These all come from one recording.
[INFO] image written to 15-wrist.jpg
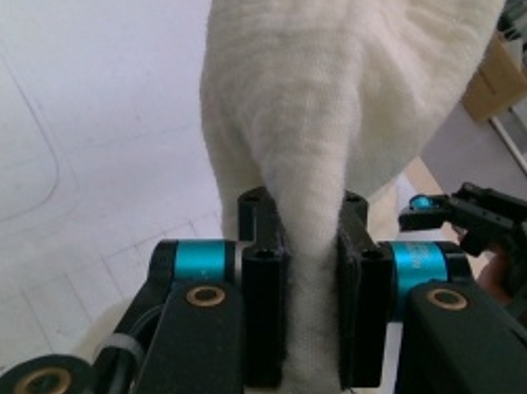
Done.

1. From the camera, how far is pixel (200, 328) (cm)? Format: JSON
{"answer_cm": 6.4}
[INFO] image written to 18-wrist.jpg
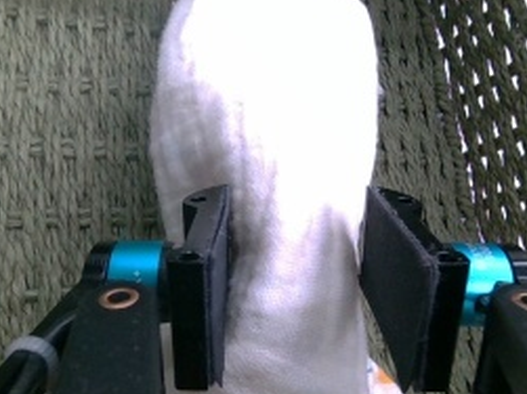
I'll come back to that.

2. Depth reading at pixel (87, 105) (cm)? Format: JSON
{"answer_cm": 15.9}
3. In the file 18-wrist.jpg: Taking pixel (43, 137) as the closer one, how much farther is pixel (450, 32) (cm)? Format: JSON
{"answer_cm": 6.4}
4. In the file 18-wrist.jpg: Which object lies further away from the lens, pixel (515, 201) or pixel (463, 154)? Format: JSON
{"answer": "pixel (463, 154)"}
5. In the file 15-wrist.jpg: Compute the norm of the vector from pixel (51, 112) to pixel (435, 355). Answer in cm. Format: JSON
{"answer_cm": 23.3}
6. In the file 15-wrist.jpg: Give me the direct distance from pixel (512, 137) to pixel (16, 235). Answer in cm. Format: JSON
{"answer_cm": 355.9}
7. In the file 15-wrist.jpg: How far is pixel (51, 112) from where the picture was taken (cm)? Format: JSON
{"answer_cm": 23.9}
